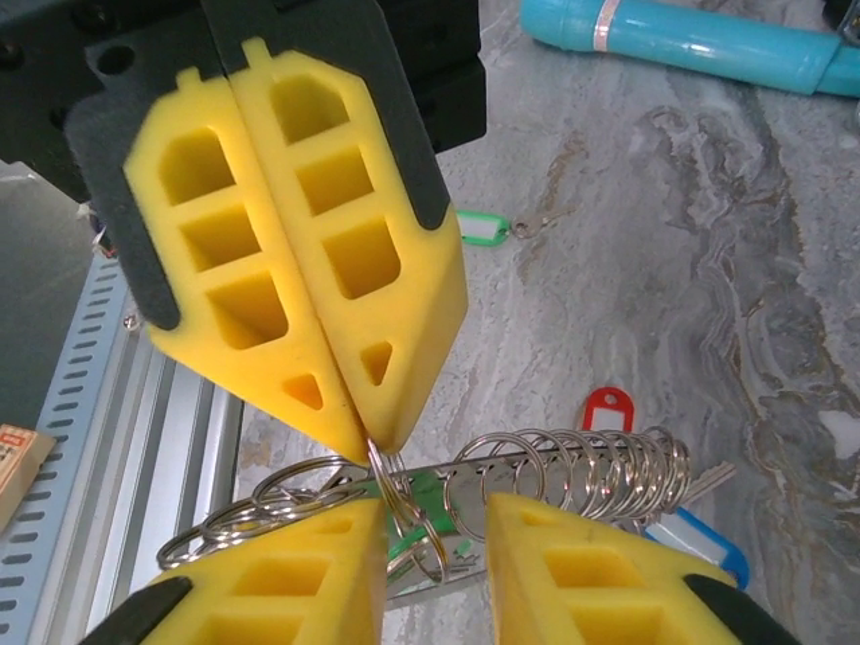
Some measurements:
Question: To set a sponge in the opposite half of the image from the red key at (608, 403), should the robot put it in the left or right half?
Answer: left

Question: Rejecting the object shown higher in the frame, which of the green key at (480, 226) or the red key at (608, 403) would be chosen?
Answer: the red key

